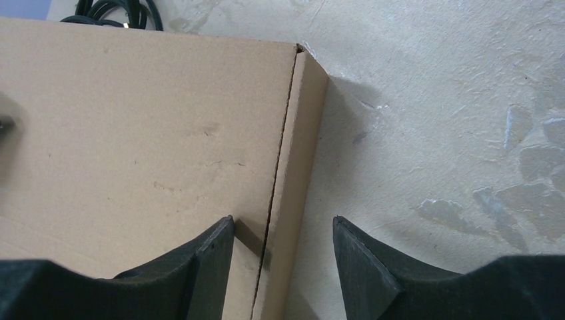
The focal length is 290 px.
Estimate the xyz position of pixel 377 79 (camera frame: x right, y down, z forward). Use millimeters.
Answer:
(53, -50, 171)

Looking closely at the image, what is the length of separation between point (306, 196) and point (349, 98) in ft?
0.230

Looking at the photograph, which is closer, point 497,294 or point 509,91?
point 497,294

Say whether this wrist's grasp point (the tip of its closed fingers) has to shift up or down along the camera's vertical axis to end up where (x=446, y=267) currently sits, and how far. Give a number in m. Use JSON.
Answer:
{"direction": "down", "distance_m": 0.030}

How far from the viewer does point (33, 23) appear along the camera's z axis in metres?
0.181

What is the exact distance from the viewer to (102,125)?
0.170 meters

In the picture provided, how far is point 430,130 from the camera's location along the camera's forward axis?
157 millimetres

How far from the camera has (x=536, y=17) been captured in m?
0.132

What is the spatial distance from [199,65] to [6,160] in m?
0.162

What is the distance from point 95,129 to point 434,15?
0.667 ft

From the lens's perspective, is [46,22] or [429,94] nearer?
[429,94]

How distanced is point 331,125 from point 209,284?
124 millimetres

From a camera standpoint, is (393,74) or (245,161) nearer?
(245,161)

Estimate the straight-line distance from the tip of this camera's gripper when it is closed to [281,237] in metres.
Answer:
0.014

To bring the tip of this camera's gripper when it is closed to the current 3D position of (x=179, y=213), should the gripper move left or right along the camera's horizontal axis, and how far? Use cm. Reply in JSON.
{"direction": "left", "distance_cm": 5.8}

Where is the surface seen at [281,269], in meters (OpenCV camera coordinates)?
(-0.004, 0.062, 0.170)

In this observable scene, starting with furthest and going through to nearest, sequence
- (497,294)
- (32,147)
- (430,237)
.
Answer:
(32,147) → (430,237) → (497,294)

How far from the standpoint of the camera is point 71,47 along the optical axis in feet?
0.566

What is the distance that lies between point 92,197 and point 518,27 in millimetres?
247

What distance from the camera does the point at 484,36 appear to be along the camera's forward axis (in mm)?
143

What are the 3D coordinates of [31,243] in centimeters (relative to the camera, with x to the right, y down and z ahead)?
(-17.4, 5.4, 19.4)

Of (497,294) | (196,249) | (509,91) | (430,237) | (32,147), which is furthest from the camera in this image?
(32,147)

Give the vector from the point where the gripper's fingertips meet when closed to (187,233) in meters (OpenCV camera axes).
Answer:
(-0.053, 0.012, 0.011)

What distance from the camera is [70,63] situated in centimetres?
17.4

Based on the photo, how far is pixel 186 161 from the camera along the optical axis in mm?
156

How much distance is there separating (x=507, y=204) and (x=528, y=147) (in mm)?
29

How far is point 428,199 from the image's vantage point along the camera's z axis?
0.158m
